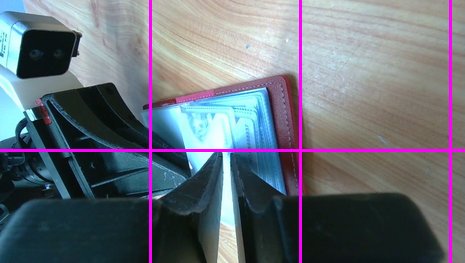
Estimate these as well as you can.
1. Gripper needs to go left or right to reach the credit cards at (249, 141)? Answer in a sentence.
Pretty sure it's right.
